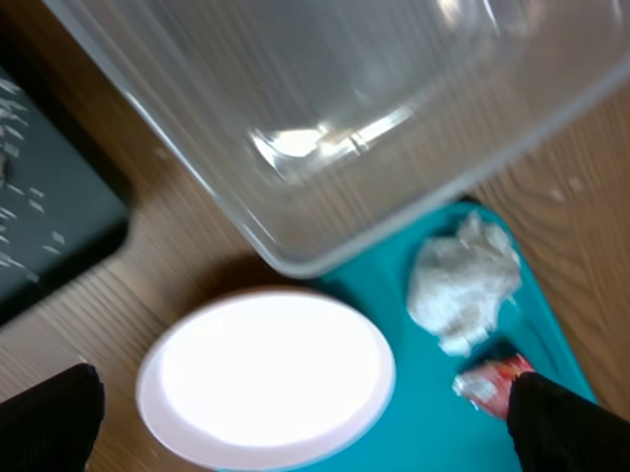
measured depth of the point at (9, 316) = 11.1 in.
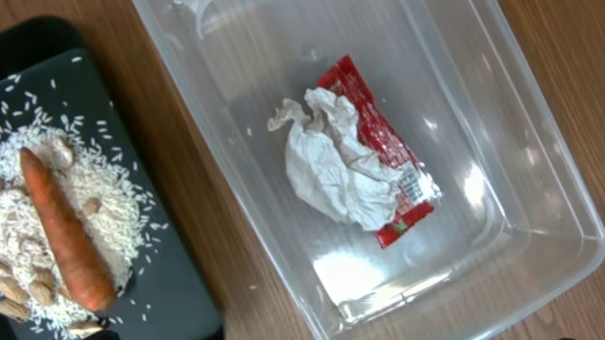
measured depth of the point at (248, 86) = 14.1 in.
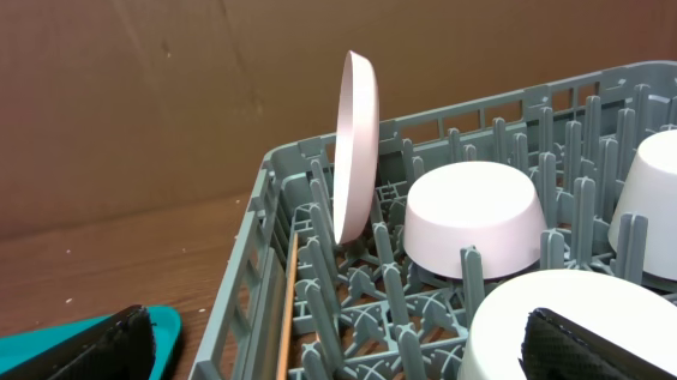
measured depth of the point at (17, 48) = 22.0 in.
